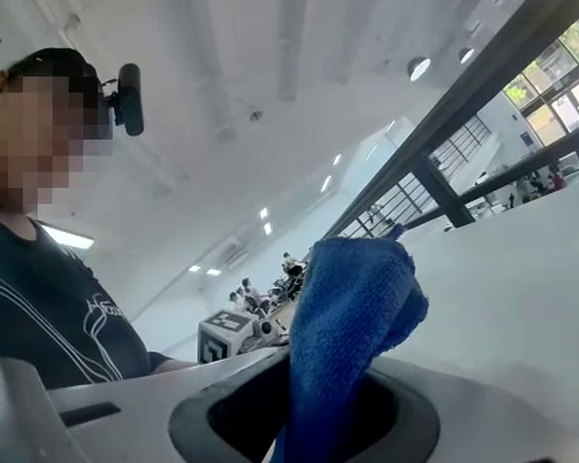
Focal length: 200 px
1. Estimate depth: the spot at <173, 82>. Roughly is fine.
2.2 meters
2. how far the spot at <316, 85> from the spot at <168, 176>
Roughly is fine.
3.5 meters
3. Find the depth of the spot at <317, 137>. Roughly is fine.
4.0 meters
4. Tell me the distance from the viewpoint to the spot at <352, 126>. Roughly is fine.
4.2 meters
